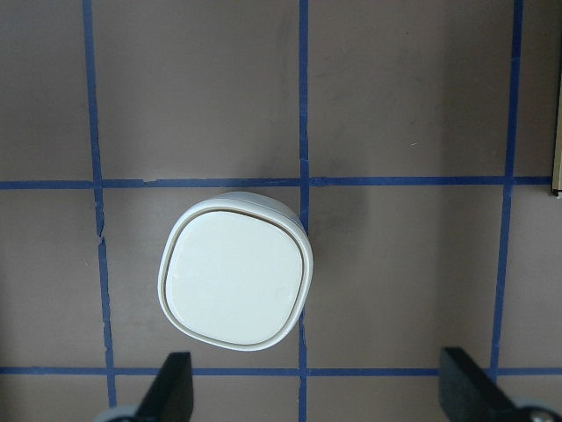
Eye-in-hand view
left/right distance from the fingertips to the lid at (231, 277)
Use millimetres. Left 58 mm
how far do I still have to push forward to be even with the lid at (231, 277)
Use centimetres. 19.2 cm
